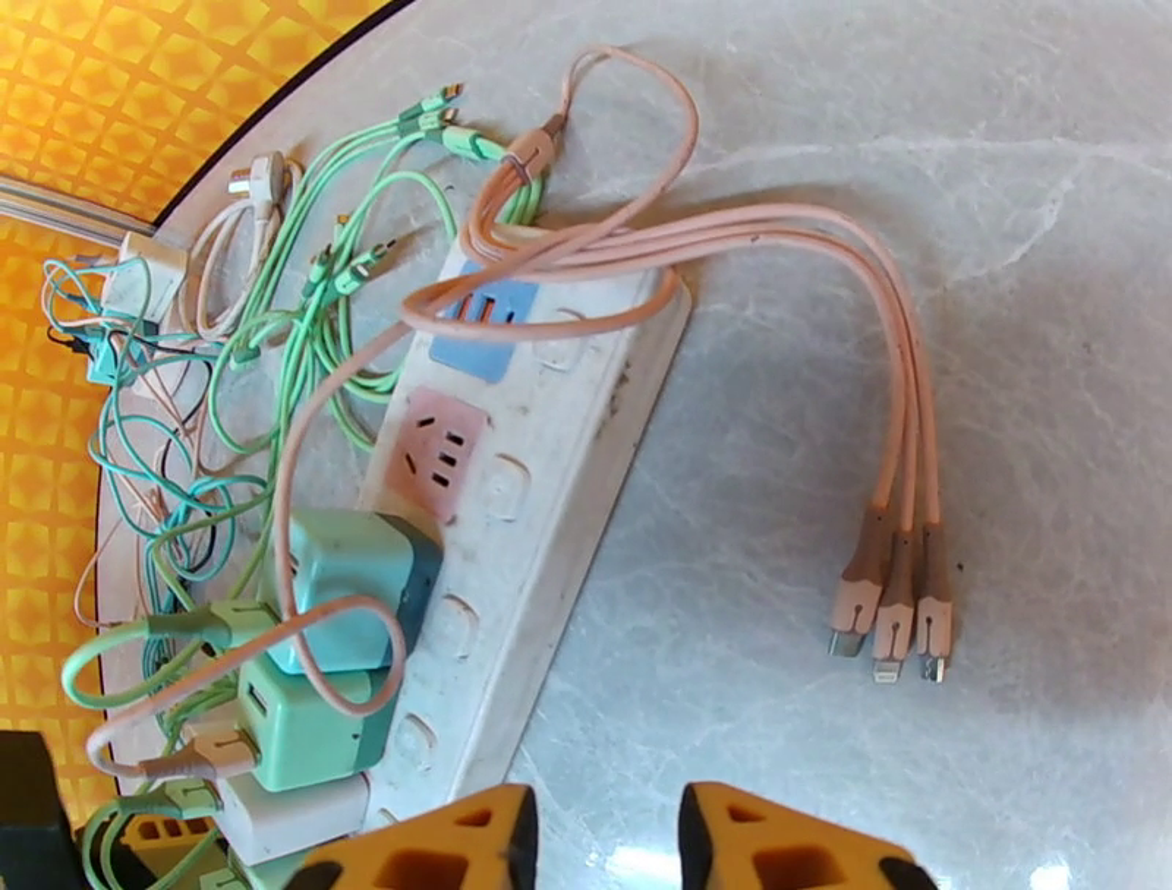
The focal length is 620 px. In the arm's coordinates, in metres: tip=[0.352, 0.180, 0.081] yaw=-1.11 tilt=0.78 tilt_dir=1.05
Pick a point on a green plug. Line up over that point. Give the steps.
Green plug: pixel (301, 719)
Where the gripper would land: (751, 697)
Offset right in the picture ≈ -0.102 m
Offset up in the picture ≈ -0.008 m
Picture right, in the arm's axes = (cos(yaw), sin(yaw)) = (cos(-1.11), sin(-1.11)) = (0.445, -0.896)
Picture up, in the arm's axes = (-sin(yaw), cos(yaw)) = (0.896, 0.445)
Move = offset right * picture right + offset up * picture up = -0.102 * (0.445, -0.896) + (-0.008) * (0.896, 0.445) = (-0.053, 0.088) m
Goal = tip + move = (0.352, 0.180) + (-0.053, 0.088) = (0.299, 0.268) m
Distance to move = sqrt((-0.053)^2 + 0.088^2) = 0.103 m
Lined up before the move (within 0.02 m)? 0.103 >= 0.02, so no
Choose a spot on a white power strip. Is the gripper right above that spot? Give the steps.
White power strip: pixel (545, 485)
Where the gripper would land: (751, 697)
Offset right in the picture ≈ -0.044 m
Offset up in the picture ≈ 0.056 m
Picture right, in the arm's axes = (cos(yaw), sin(yaw)) = (cos(-1.11), sin(-1.11)) = (0.445, -0.896)
Picture up, in the arm's axes = (-sin(yaw), cos(yaw)) = (0.896, 0.445)
Move = offset right * picture right + offset up * picture up = -0.044 * (0.445, -0.896) + 0.056 * (0.896, 0.445) = (0.031, 0.064) m
Goal = tip + move = (0.352, 0.180) + (0.031, 0.064) = (0.383, 0.244) m
Distance to move = sqrt(0.031^2 + 0.064^2) = 0.071 m
Lined up (within 0.02 m)? 0.071 >= 0.02, so no
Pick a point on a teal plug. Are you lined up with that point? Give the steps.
Teal plug: pixel (352, 570)
Where the gripper would land: (751, 697)
Offset right in the picture ≈ -0.086 m
Offset up in the picture ≈ 0.035 m
Picture right, in the arm's axes = (cos(yaw), sin(yaw)) = (cos(-1.11), sin(-1.11)) = (0.445, -0.896)
Picture up, in the arm's axes = (-sin(yaw), cos(yaw)) = (0.896, 0.445)
Move = offset right * picture right + offset up * picture up = -0.086 * (0.445, -0.896) + 0.035 * (0.896, 0.445) = (-0.007, 0.093) m
Goal = tip + move = (0.352, 0.180) + (-0.007, 0.093) = (0.345, 0.273) m
Distance to move = sqrt((-0.007)^2 + 0.093^2) = 0.093 m
Lined up (within 0.02 m)? 0.093 >= 0.02, so no
